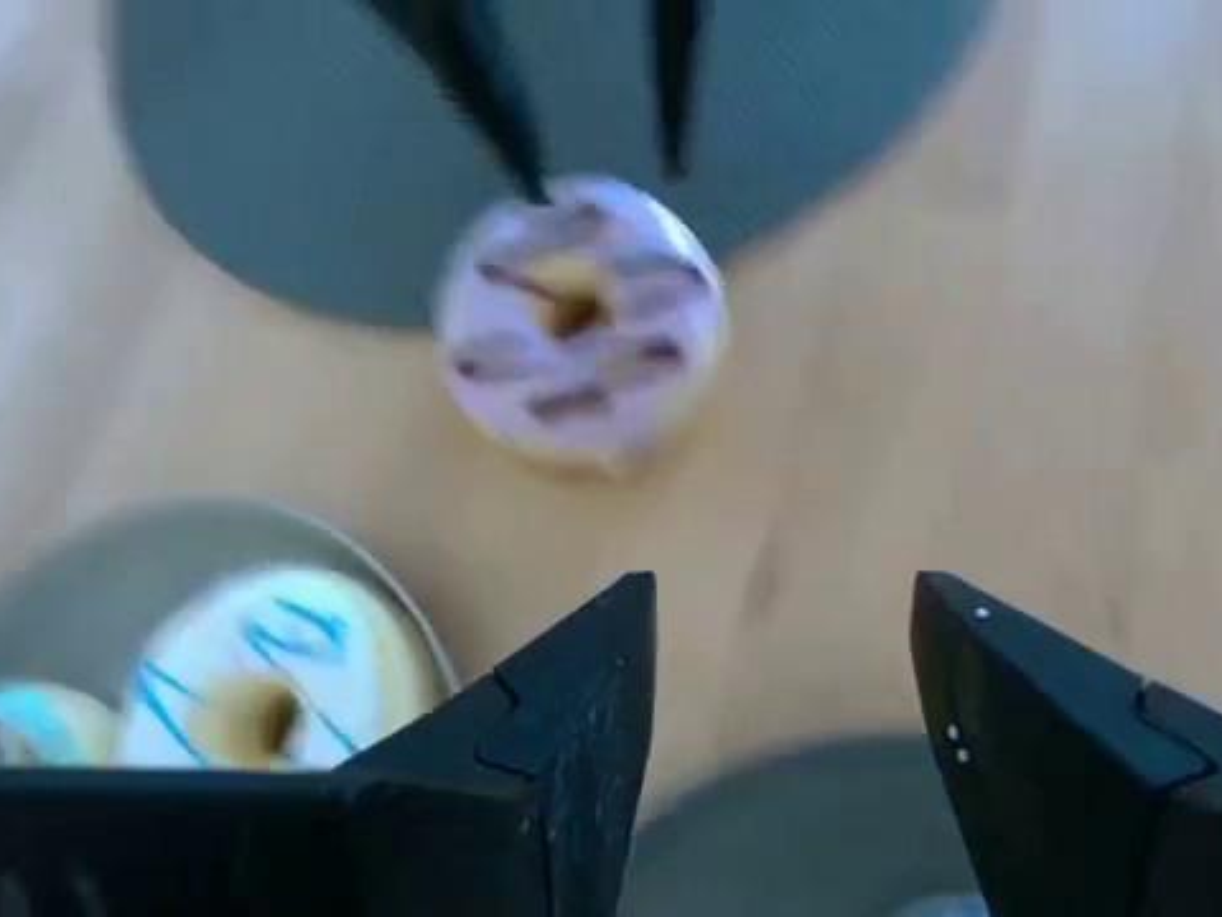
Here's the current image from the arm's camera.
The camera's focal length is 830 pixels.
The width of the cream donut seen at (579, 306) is 9 cm.
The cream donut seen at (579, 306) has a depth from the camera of 25 cm.
